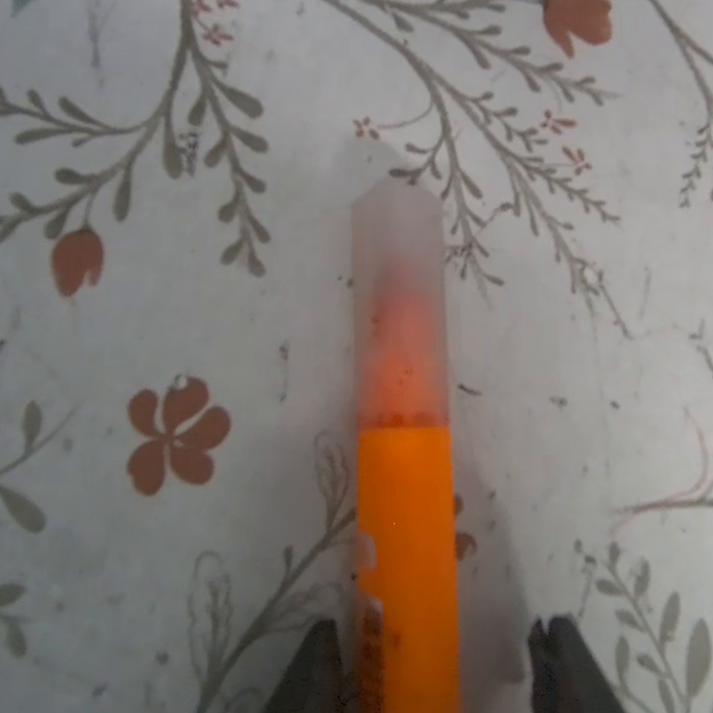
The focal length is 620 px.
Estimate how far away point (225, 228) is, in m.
0.107
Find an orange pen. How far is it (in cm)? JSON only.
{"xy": [411, 656], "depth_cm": 8.7}
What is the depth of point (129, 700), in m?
0.093
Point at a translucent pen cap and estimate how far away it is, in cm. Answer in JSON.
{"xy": [398, 216], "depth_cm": 11.2}
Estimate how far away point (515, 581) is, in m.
0.105
